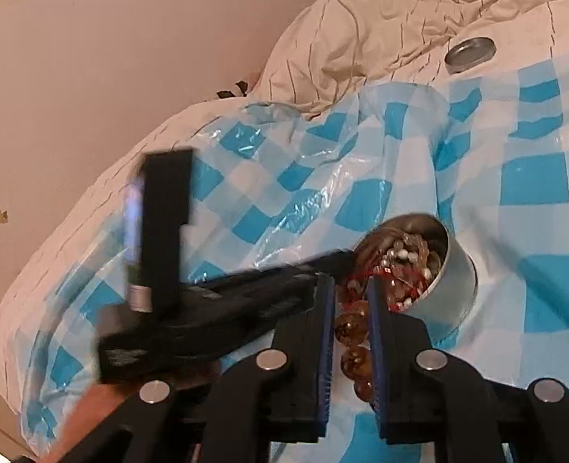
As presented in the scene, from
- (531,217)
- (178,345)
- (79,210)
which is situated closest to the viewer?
(178,345)

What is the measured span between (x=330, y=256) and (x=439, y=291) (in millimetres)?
78

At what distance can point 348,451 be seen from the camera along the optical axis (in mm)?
222

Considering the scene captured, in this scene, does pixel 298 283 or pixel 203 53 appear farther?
pixel 203 53

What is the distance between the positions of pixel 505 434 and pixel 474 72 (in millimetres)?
588

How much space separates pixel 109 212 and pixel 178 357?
41.4 centimetres

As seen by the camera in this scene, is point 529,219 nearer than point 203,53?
Yes

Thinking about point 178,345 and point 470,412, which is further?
point 178,345

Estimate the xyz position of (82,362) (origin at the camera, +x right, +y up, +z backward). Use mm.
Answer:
(-275, -177, -429)

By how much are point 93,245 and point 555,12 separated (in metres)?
0.84

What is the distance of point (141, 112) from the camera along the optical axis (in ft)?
2.84

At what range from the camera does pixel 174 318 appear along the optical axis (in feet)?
0.55

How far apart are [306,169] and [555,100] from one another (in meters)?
0.38

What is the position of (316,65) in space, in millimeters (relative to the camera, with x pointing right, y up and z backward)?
(60, 358, -758)

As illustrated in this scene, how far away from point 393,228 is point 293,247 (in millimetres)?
114

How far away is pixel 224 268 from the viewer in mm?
483

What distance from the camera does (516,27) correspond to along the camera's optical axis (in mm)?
518

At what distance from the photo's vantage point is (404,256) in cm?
30.2

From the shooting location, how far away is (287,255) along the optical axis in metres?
0.39

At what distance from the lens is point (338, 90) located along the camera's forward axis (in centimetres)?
78.1

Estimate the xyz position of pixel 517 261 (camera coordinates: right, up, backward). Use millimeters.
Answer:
(154, -24, -216)

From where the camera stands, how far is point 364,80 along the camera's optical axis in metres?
0.78

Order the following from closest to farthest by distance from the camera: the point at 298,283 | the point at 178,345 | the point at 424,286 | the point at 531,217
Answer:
the point at 178,345
the point at 298,283
the point at 531,217
the point at 424,286
